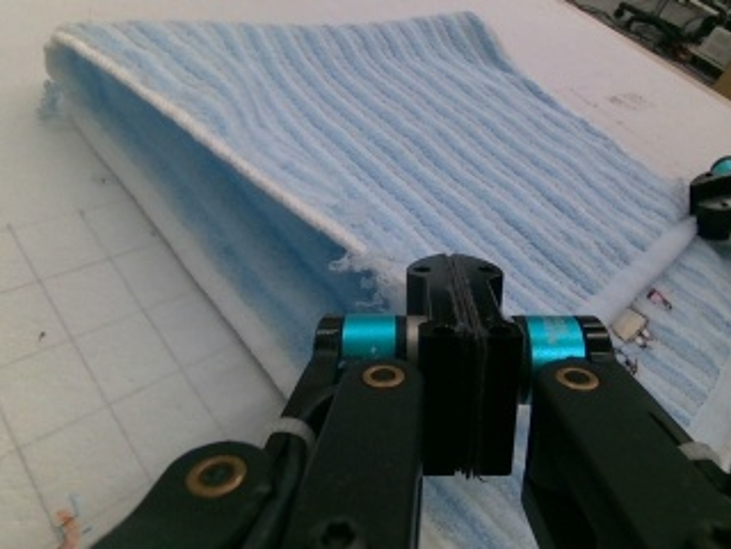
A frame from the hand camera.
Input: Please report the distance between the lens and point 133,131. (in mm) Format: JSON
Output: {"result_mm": 192}
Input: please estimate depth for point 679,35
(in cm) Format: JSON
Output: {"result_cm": 285.7}
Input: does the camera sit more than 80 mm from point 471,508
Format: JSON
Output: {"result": true}
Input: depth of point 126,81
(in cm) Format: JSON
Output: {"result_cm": 18.2}
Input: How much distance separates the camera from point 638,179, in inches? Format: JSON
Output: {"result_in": 11.3}
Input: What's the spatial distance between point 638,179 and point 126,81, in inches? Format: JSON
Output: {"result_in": 10.7}
